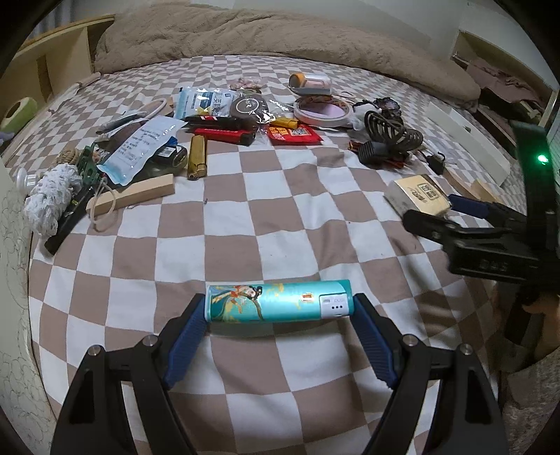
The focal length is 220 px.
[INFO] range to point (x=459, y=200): 17.9 centimeters
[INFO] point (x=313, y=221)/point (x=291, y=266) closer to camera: Point (x=291, y=266)
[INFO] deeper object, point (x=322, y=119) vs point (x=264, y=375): Point (x=322, y=119)
